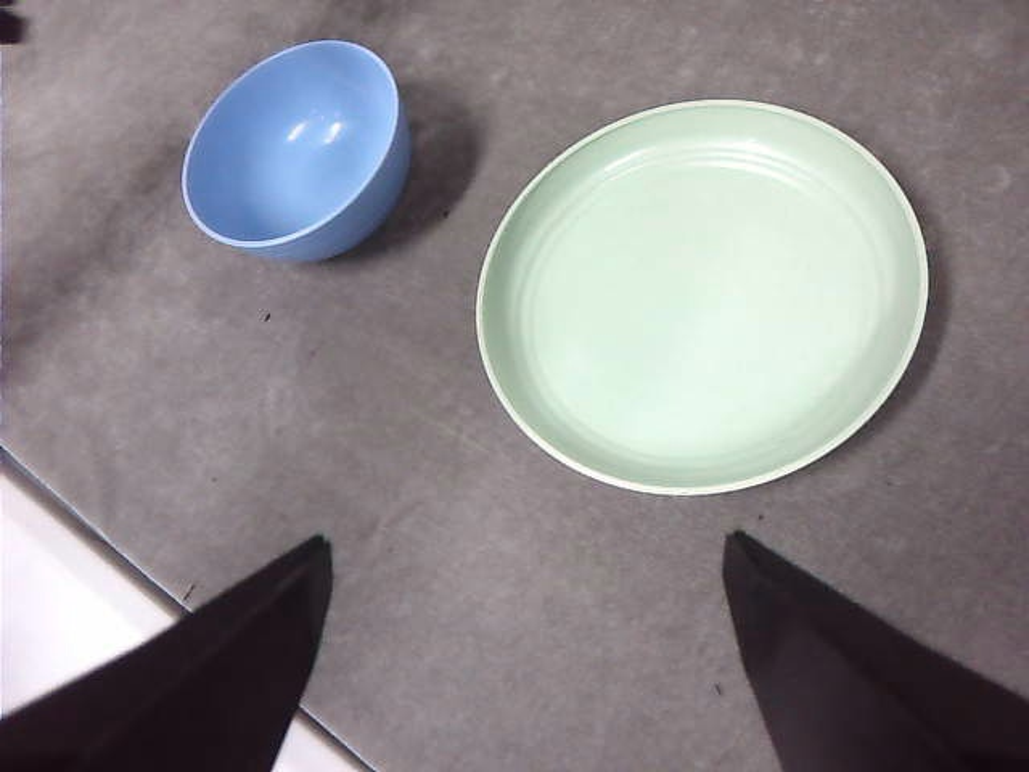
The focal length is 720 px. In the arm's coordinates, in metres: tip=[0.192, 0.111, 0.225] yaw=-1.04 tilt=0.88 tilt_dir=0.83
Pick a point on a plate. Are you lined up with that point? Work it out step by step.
Plate: pixel (703, 293)
Spot straight below the gripper: (693, 666)
Error right in the image: about 0.021 m
Error up in the image: about 0.170 m
Image right, in the arm's axes = (cos(yaw), sin(yaw)) = (cos(-1.04), sin(-1.04)) = (0.506, -0.862)
Image up, in the arm's axes = (-sin(yaw), cos(yaw)) = (0.862, 0.506)
Move = error right * image right + error up * image up = 0.021 * (0.506, -0.862) + 0.170 * (0.862, 0.506) = (0.157, 0.068) m
Goal = tip + move = (0.192, 0.111) + (0.157, 0.068) = (0.349, 0.179) m
Length of the move = sqrt(0.157^2 + 0.068^2) = 0.171 m
Lined up (within 0.02 m)? 0.171 >= 0.02, so no
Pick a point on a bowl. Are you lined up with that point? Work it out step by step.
Bowl: pixel (293, 148)
Spot straight below the gripper: (693, 666)
Error right in the image: about -0.217 m
Error up in the image: about 0.306 m
Image right, in the arm's axes = (cos(yaw), sin(yaw)) = (cos(-1.04), sin(-1.04)) = (0.506, -0.862)
Image up, in the arm's axes = (-sin(yaw), cos(yaw)) = (0.862, 0.506)
Move = error right * image right + error up * image up = -0.217 * (0.506, -0.862) + 0.306 * (0.862, 0.506) = (0.154, 0.342) m
Goal = tip + move = (0.192, 0.111) + (0.154, 0.342) = (0.346, 0.453) m
Length of the move = sqrt(0.154^2 + 0.342^2) = 0.375 m
Lined up (within 0.02 m)? 0.375 >= 0.02, so no
